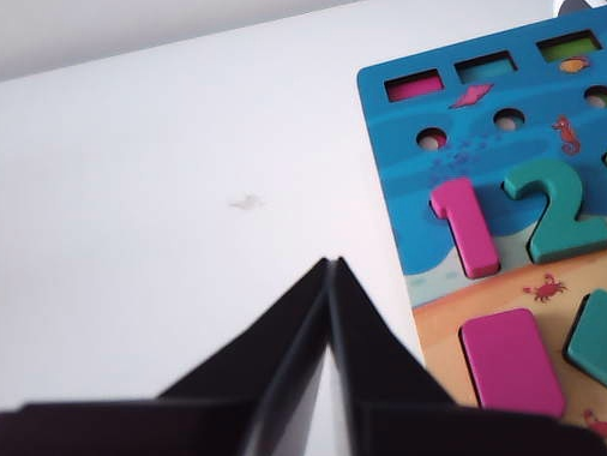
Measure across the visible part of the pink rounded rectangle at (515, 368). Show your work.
Real size ≈ 2.4 cm
Edges: (473, 381), (550, 358)
Size in pixels = √((550 − 473)² + (381 − 358)²) = 80 px
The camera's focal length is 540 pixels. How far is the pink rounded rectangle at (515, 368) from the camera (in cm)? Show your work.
Distance from the camera = focal length × real size / size in pixels = 540 × 2.4 / 80 = 16.2 cm
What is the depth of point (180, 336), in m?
0.236
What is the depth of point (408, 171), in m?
0.219
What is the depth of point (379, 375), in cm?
7.2
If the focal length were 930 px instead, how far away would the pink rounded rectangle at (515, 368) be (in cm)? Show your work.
Distance from the camera = focal length × real size / size in pixels = 930 × 2.4 / 80 = 27.9 cm
